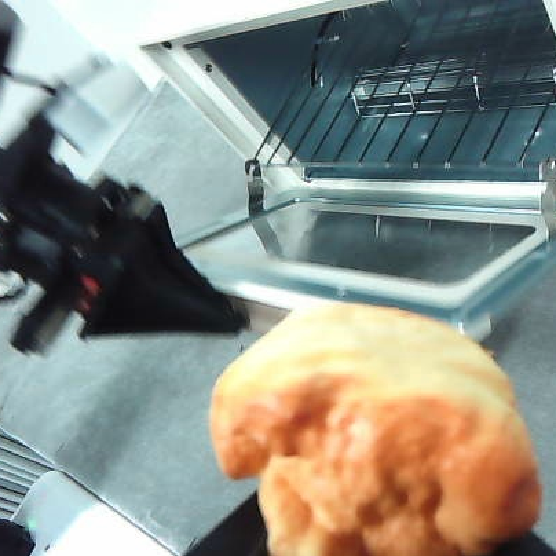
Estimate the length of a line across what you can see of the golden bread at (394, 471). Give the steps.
Actual size ~ 3.8 cm
Opposite edges: (267, 532), (519, 413)
Size in the image = sqrt((519 - 267)**2 + (532 - 413)**2) = 279 px
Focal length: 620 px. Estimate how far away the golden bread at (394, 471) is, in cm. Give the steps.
Depth = focal length * actual size / size in the image = 620 * 3.8 / 279 = 8.4 cm
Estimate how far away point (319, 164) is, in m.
0.496
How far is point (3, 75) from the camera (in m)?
0.292
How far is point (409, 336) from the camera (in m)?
0.098
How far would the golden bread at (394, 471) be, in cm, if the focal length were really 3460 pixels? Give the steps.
Depth = focal length * actual size / size in the image = 3460 * 3.8 / 279 = 47.1 cm
